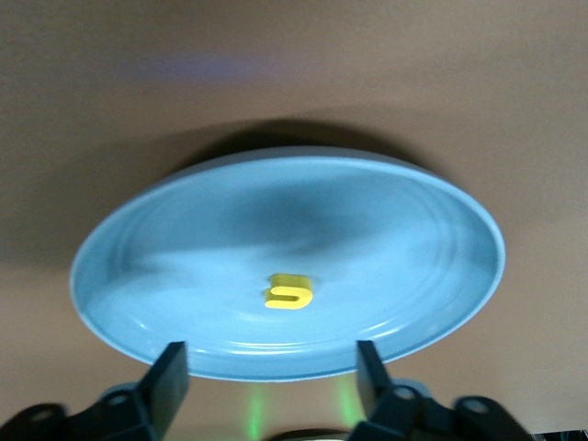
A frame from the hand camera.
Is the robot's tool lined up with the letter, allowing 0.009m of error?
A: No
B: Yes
A
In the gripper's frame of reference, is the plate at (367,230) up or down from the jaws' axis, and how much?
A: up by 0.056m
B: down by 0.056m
A
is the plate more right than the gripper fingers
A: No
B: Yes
B
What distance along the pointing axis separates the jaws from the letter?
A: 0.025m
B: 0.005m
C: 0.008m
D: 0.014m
A
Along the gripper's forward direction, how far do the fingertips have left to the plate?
0.007m
